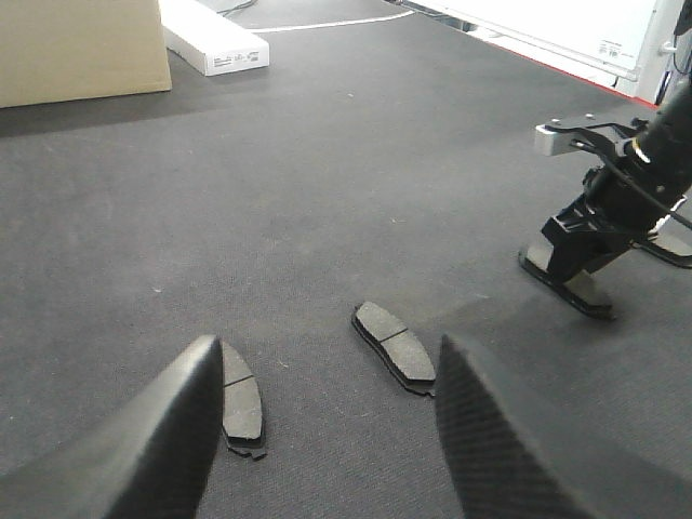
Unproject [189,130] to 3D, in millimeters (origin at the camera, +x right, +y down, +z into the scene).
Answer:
(-222, -166, 835)

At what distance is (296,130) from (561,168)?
39.7 centimetres

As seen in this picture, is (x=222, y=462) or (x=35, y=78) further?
(x=35, y=78)

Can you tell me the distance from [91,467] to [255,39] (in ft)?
3.65

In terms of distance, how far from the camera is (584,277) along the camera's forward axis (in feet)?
1.74

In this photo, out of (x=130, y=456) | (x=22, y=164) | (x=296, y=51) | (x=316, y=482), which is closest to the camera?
(x=130, y=456)

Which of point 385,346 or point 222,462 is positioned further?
point 385,346

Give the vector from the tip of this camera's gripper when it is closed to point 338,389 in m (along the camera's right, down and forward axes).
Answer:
(0.005, 0.094, 0.310)

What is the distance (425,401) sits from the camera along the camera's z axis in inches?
16.67

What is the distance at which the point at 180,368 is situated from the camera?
3.89 inches

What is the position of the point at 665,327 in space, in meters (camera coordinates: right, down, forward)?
(0.310, 0.085, 0.498)

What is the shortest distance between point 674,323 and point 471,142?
40.7 cm

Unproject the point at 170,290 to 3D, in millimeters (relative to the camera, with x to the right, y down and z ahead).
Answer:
(-159, 53, 525)

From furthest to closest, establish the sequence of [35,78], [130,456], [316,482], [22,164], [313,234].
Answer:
[35,78], [22,164], [313,234], [316,482], [130,456]

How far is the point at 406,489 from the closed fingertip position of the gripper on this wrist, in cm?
28.8

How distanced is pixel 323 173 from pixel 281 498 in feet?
1.49

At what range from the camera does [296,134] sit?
2.728 feet

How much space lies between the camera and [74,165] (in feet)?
2.41

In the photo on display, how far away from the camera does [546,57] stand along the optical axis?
117.9cm

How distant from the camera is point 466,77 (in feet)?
3.53

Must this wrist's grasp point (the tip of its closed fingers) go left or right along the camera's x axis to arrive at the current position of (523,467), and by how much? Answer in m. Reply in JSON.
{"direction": "right", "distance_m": 0.027}

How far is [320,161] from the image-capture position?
75.5 cm

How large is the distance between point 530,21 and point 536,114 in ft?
1.34

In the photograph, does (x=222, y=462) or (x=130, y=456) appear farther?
(x=222, y=462)

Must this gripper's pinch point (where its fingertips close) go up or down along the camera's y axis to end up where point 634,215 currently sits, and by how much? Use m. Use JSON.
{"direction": "up", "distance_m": 0.047}

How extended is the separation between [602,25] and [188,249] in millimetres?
932

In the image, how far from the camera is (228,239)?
59.7 centimetres
